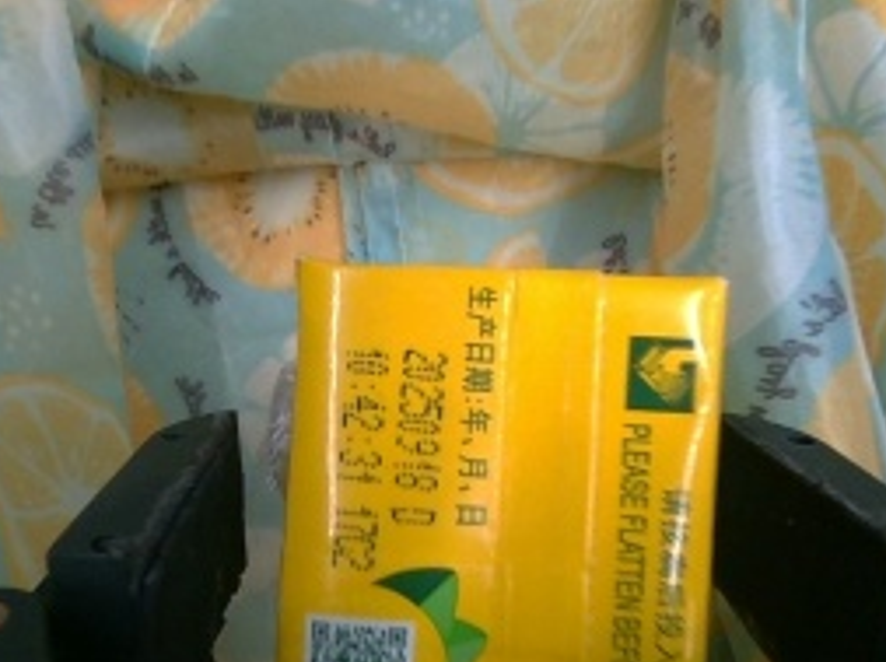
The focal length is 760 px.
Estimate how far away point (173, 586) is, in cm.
7.3
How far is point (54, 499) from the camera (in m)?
0.127
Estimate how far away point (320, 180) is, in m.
0.175
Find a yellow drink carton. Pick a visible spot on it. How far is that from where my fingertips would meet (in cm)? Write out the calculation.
Where the fingertips would meet: at (474, 467), depth ≈ 11.4 cm
Yellow drink carton: at (502, 523), depth ≈ 8.1 cm
Forward = object depth − fingertip depth = 8.1 − 11.4 = -3.3 cm
Right of the fingertips ≈ 0.0 cm
Down from the fingertips ≈ 0.4 cm
Distance = √(forward² + right² + down²) = √((-3.3)² + 0.0² + 0.4²) = 3.3 cm
